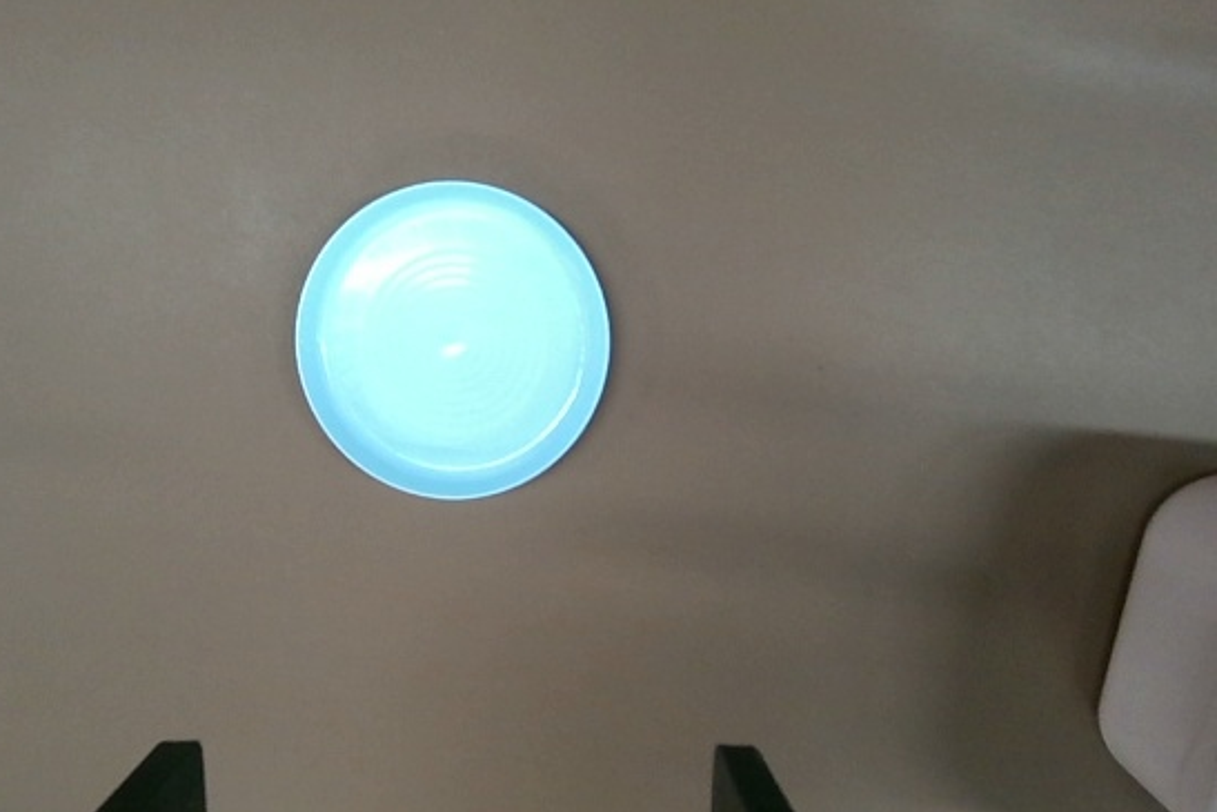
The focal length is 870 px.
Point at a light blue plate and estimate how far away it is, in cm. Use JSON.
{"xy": [452, 319], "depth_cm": 51.3}
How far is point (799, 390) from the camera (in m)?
0.52
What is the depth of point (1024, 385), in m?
0.51
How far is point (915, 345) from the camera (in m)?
0.51
